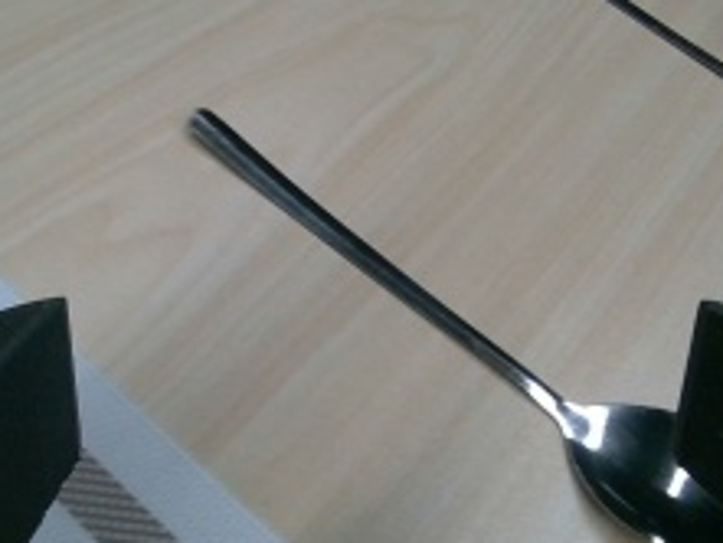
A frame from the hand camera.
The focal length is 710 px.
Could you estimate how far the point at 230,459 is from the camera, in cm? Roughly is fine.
Approximately 16 centimetres.
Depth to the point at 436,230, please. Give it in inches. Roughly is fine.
Around 8 inches.
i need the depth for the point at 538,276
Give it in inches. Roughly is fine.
It's about 8 inches away.
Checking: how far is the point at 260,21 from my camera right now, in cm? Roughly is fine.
It's about 24 centimetres away.
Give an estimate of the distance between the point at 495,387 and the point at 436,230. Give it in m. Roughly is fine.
About 0.05 metres, straight-line.
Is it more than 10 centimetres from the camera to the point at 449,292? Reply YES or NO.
YES
